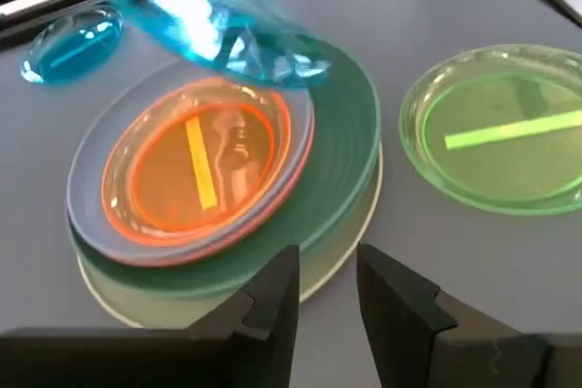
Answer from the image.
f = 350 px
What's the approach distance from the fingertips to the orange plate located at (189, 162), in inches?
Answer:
That'd be 7.1in.
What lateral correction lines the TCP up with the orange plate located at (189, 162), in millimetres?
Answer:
For the orange plate located at (189, 162): 97mm left.
